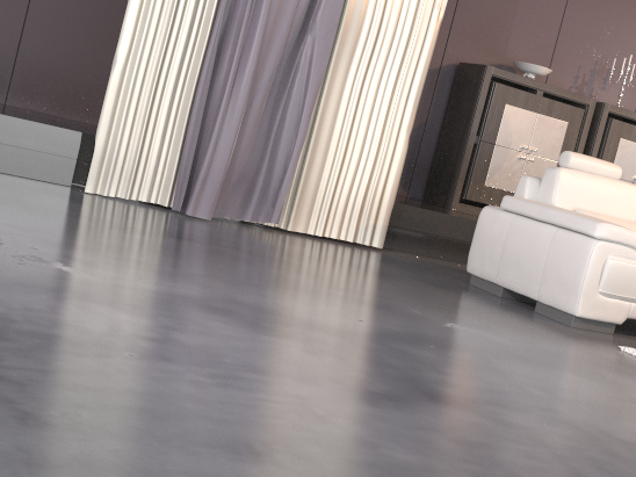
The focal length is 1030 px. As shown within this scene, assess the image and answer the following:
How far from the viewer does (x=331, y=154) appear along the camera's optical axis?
602 cm

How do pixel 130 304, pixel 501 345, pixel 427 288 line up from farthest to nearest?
pixel 427 288 > pixel 501 345 > pixel 130 304

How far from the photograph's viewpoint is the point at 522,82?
7477 millimetres

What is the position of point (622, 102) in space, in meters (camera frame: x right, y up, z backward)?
(2.53, 1.13, -8.47)

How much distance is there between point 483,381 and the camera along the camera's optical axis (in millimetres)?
3164

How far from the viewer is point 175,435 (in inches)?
76.5

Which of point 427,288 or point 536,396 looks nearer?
point 536,396

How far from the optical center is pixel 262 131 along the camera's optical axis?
571 centimetres

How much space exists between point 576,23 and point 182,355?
20.8ft

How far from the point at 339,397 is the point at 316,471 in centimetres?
59

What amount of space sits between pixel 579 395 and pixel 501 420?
0.72 metres

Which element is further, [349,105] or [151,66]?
[349,105]

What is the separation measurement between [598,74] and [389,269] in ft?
12.3

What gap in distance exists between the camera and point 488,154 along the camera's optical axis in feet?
24.4

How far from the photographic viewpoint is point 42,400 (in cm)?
195

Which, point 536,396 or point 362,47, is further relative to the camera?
point 362,47

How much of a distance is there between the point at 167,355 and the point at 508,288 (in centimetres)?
319

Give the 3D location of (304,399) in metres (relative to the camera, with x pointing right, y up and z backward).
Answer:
(-0.03, -0.38, -2.43)

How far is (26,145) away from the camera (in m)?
5.36

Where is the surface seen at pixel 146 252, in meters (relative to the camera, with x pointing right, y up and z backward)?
(-0.66, -0.05, -3.98)

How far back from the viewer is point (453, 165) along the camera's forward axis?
7.48 m

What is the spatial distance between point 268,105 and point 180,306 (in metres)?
2.75

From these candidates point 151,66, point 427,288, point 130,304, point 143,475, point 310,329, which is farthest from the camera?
point 151,66
